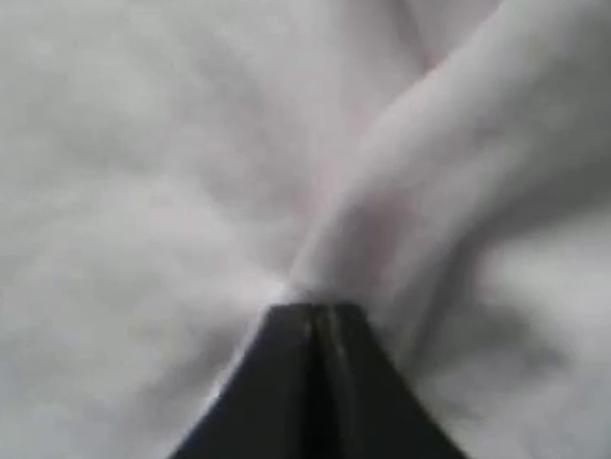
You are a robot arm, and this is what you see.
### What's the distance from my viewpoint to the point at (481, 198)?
~12.3 centimetres.

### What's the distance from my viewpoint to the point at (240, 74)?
~13.1 centimetres.

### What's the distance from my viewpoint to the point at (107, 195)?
~13.3 centimetres.

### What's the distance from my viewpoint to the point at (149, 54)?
~13.3 centimetres.

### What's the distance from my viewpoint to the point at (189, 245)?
~13.0 centimetres.

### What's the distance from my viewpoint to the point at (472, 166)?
~12.2 centimetres.

